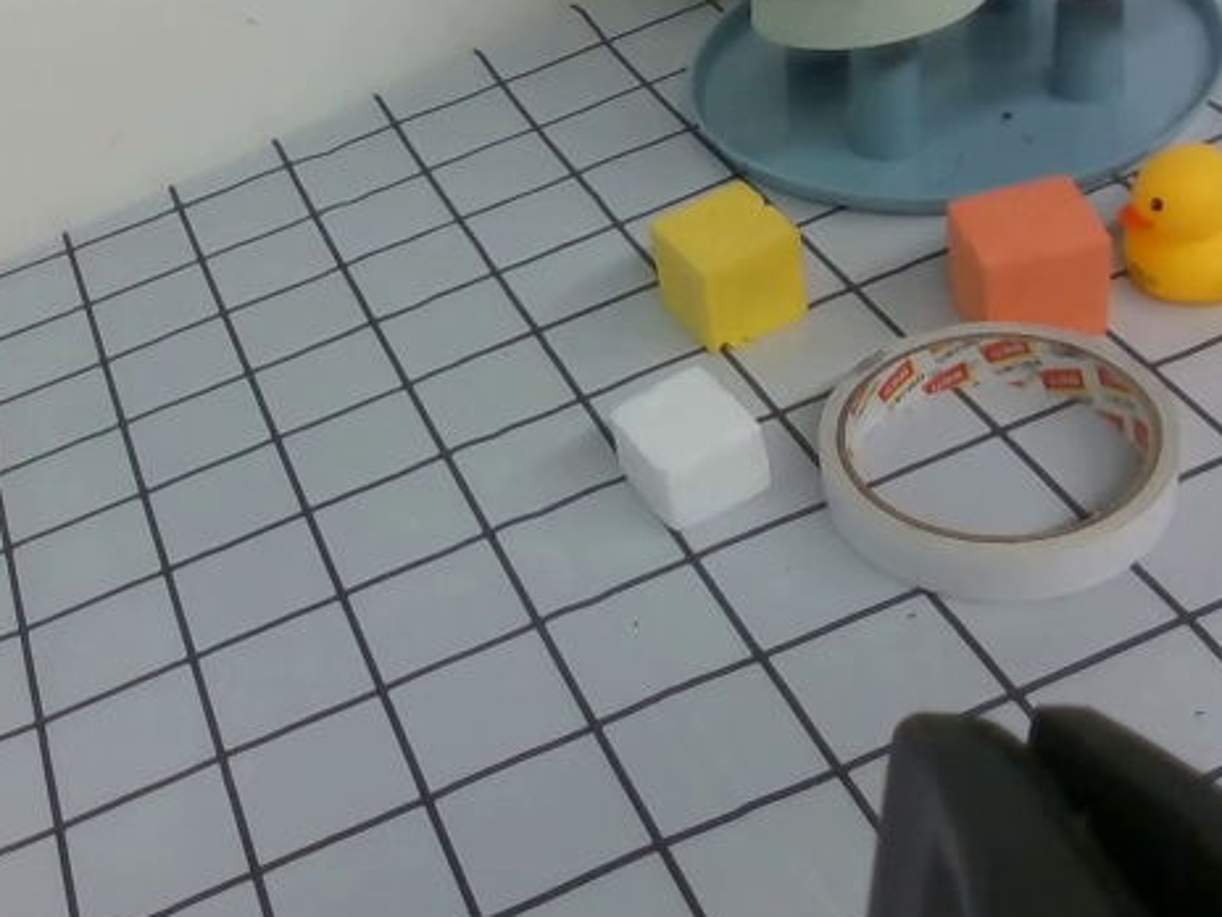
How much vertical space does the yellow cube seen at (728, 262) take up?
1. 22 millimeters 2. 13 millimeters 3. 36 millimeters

3. 36 millimeters

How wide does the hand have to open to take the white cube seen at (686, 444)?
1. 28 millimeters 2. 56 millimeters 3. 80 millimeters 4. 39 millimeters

4. 39 millimeters

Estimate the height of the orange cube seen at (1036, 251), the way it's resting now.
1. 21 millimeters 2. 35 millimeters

2. 35 millimeters

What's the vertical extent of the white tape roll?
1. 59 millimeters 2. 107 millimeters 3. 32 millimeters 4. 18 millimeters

4. 18 millimeters

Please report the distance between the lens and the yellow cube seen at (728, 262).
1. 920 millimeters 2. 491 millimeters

2. 491 millimeters

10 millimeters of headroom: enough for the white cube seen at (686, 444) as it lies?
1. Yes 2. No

2. No

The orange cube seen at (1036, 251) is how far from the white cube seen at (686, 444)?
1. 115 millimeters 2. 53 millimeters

1. 115 millimeters

